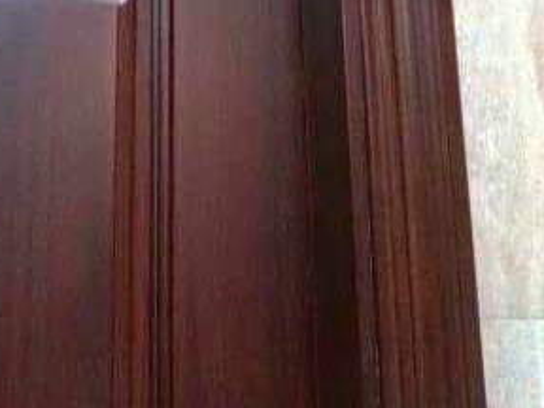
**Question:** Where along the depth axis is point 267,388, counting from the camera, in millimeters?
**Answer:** 478

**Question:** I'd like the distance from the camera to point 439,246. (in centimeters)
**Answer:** 41.2

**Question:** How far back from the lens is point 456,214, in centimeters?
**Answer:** 41.7

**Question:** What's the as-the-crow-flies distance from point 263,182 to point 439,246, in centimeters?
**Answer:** 15.8

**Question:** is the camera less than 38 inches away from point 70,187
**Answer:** yes

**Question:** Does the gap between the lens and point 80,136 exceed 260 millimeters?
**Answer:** yes

